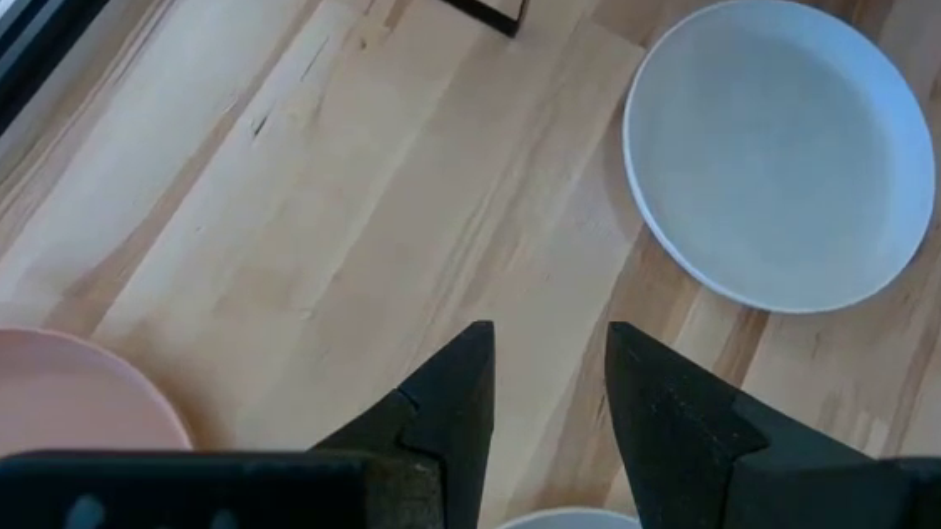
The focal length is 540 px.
Input: with the pink plate seen at column 59, row 395 as reference, is the white plate seen at column 777, row 139 up or down in the image
Output: Up.
Input: Right or left — which way should the gripper go to line up with the white plate seen at column 777, row 139?
Output: Right.
Input: If the pink plate seen at column 59, row 395 moves right, does it get farther from the gripper?
Output: No.
